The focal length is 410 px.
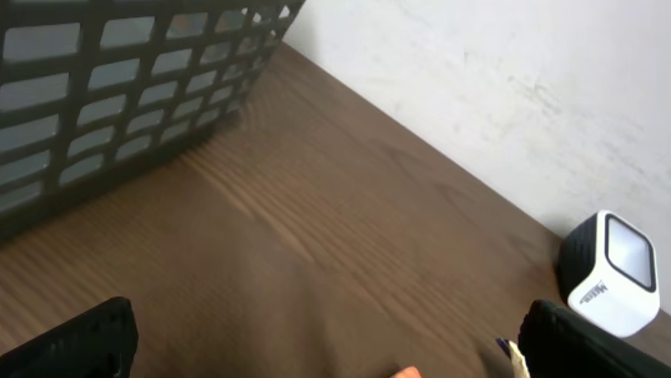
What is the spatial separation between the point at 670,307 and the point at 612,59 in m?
0.382

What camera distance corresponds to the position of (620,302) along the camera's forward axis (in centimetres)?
45.3

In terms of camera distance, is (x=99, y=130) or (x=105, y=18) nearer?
(x=105, y=18)

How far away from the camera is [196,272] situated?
0.270m

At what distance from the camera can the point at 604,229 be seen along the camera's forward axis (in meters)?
0.487

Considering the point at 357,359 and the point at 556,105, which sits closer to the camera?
the point at 357,359

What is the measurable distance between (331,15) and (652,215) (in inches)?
20.64

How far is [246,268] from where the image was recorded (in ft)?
0.957

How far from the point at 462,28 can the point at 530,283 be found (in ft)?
1.088

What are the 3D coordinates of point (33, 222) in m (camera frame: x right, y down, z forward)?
(-0.177, 0.019, 0.232)

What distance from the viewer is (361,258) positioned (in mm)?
360

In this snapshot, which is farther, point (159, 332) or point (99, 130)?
point (159, 332)

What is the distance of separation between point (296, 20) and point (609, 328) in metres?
0.572

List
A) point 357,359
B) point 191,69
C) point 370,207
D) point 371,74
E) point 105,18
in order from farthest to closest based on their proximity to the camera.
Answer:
point 371,74 > point 370,207 > point 357,359 > point 191,69 > point 105,18

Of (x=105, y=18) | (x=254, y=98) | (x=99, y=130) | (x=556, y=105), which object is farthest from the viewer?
(x=556, y=105)

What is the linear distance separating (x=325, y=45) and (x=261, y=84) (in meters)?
0.164

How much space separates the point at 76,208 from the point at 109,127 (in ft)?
0.274

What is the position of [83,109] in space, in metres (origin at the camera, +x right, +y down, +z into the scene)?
(-0.115, -0.036, 0.180)

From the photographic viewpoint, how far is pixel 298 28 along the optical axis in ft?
1.998

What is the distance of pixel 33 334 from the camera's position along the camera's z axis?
0.656 feet

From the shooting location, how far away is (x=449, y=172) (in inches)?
22.78

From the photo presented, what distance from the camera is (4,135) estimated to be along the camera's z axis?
0.515 feet

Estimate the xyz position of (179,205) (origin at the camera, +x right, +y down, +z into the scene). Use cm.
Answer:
(-11.7, 1.3, 30.1)
